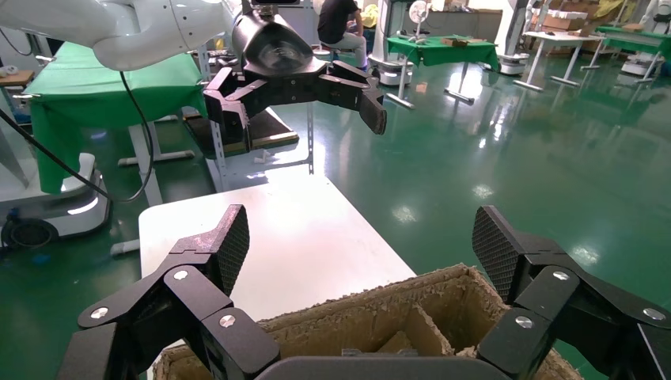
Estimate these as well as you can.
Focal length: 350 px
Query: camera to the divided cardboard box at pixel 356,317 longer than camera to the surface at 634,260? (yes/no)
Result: No.
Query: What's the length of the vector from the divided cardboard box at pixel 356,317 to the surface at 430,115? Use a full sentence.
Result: The divided cardboard box at pixel 356,317 and the surface at 430,115 are 363cm apart.
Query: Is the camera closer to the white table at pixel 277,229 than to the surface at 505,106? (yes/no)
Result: Yes.
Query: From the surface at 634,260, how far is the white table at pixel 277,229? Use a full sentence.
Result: In the real scene, the surface at 634,260 and the white table at pixel 277,229 are separated by 208cm, point to point.
